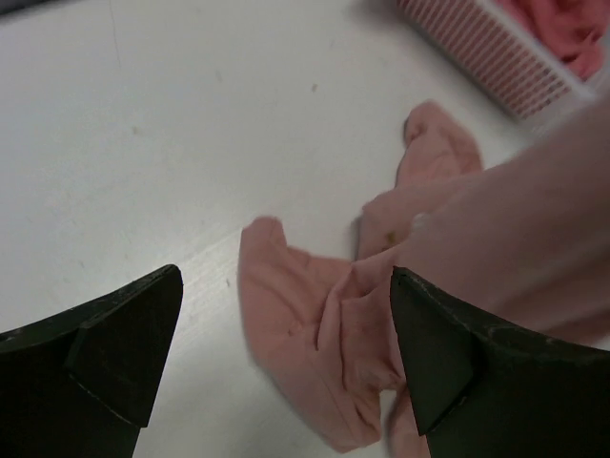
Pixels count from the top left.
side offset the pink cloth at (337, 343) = right 4.1 centimeters
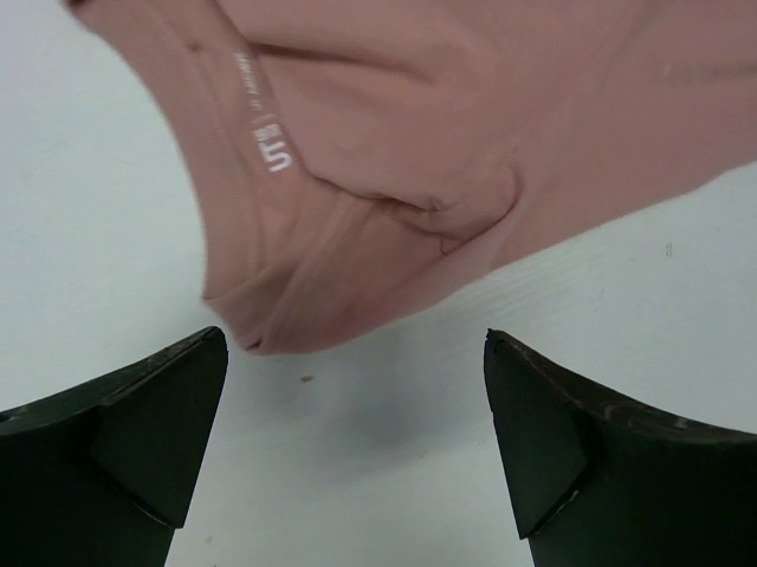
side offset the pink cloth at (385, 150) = right 1.1 centimeters
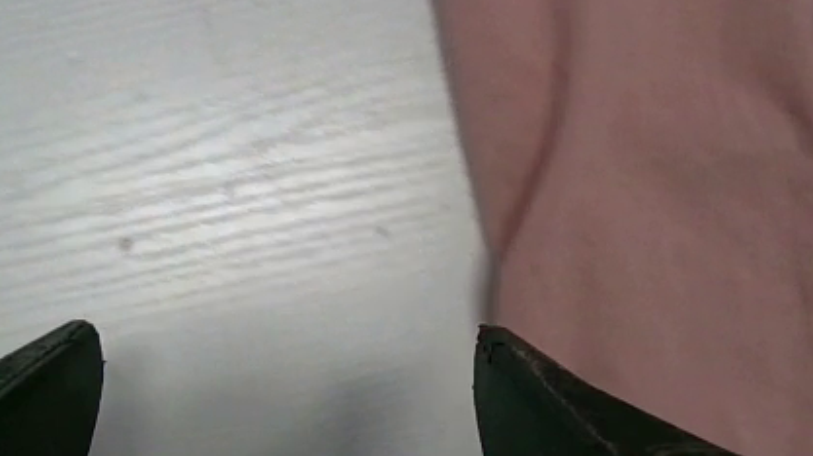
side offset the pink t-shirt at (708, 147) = right 11.8 centimeters
